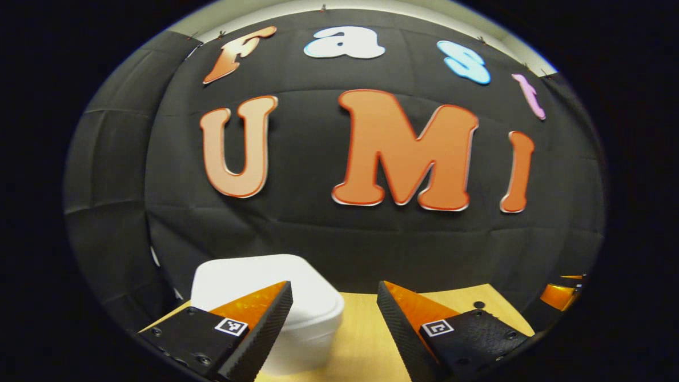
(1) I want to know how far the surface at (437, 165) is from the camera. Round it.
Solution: Roughly 40 cm.
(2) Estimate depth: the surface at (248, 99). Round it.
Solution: Its depth is about 42 cm.
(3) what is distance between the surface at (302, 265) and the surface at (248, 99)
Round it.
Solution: They're about 52 cm apart.
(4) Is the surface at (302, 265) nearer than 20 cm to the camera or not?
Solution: no
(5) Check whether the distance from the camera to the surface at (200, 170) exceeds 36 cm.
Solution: yes
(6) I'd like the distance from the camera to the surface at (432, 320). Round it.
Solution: About 7 cm.
